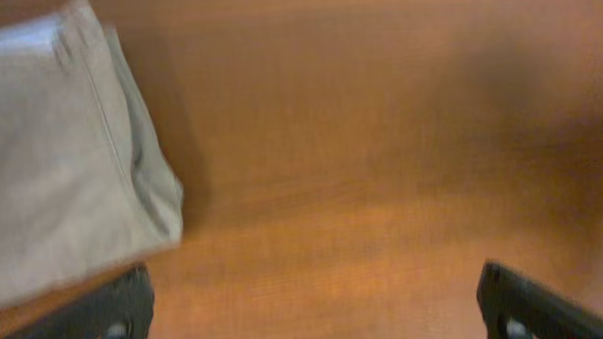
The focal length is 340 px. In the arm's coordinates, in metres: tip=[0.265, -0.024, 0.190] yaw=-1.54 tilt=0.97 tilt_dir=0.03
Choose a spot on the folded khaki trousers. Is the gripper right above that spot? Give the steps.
Folded khaki trousers: at (57, 152)
Spot straight below the gripper: (317, 328)
Gap right in the picture ~ -0.211 m
Gap up in the picture ~ 0.122 m
Picture right, in the arm's axes = (cos(yaw), sin(yaw)) = (cos(-1.54), sin(-1.54)) = (0.031, -1.000)
Picture up, in the arm's axes = (-sin(yaw), cos(yaw)) = (1.000, 0.031)
Move = gap right * picture right + gap up * picture up = -0.211 * (0.031, -1.000) + 0.122 * (1.000, 0.031) = (0.115, 0.215) m
Target = tip + move = (0.265, -0.024) + (0.115, 0.215) = (0.380, 0.191) m
Length of the move = sqrt(0.115**2 + 0.215**2) = 0.244 m
Lined up (within 0.02 m)? 0.244 >= 0.02, so no
